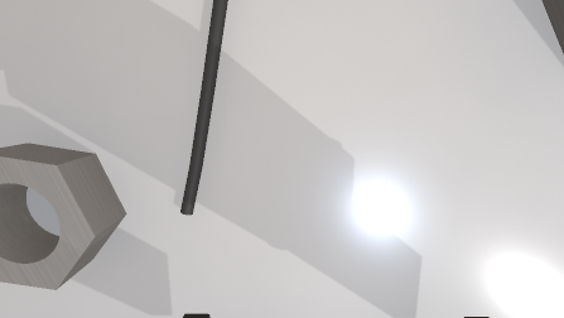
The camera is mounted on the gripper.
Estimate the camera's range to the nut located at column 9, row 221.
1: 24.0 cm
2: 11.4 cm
2
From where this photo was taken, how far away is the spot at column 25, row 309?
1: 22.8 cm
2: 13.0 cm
2
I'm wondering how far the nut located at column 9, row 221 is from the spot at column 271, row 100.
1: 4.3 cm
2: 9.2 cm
2
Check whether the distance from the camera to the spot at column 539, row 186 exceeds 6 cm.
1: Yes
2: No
1
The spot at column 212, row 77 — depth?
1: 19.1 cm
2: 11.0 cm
2
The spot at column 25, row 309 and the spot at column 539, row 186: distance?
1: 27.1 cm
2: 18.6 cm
2
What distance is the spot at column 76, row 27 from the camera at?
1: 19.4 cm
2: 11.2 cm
2
